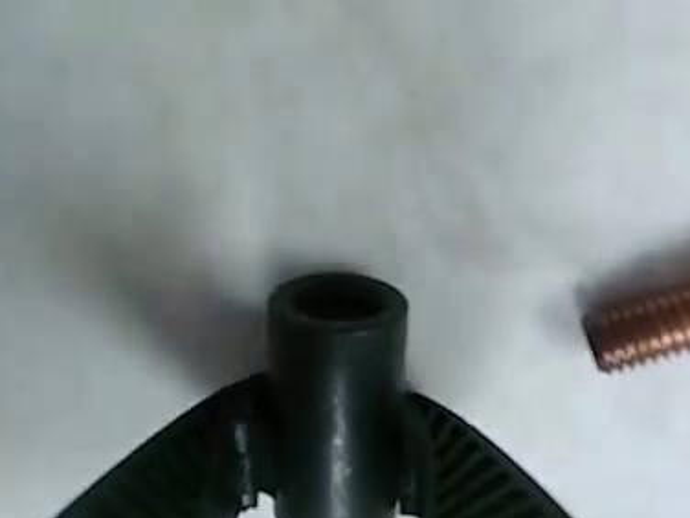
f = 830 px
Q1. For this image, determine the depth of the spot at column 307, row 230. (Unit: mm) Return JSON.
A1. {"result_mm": 112}

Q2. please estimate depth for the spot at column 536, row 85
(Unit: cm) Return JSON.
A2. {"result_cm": 10.3}

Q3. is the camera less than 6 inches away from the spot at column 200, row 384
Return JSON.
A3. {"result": true}

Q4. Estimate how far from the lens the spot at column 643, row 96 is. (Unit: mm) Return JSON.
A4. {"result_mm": 103}

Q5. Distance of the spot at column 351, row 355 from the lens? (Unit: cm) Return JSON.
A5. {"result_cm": 10.5}

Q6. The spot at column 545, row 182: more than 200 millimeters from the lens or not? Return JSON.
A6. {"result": false}

